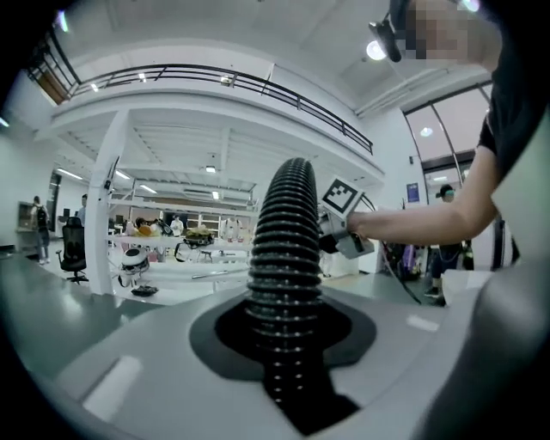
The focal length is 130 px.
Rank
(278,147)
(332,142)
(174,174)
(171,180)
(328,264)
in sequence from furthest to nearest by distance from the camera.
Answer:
(328,264) > (278,147) > (332,142) > (171,180) > (174,174)

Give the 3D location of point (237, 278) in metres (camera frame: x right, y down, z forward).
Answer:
(-0.501, 0.715, 1.452)

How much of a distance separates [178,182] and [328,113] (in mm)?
3422

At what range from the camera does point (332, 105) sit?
2.755 m

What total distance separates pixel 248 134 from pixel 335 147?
1625mm

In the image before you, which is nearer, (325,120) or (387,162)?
(325,120)

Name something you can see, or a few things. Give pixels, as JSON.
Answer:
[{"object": "hose", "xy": [284, 259]}]

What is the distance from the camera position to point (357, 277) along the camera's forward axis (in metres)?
2.747

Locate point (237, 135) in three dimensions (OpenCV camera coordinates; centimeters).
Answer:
(-76.6, -156.8, 209.5)

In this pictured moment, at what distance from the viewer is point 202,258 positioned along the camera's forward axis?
403.2 cm

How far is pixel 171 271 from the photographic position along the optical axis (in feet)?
4.208

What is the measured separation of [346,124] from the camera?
2.686 m

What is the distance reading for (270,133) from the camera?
5.745ft

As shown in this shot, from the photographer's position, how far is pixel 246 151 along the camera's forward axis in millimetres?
2634

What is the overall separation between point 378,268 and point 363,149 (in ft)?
9.385

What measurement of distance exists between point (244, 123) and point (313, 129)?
1148 mm

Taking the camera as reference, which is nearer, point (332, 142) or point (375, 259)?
point (332, 142)

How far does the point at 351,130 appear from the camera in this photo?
111.24 inches
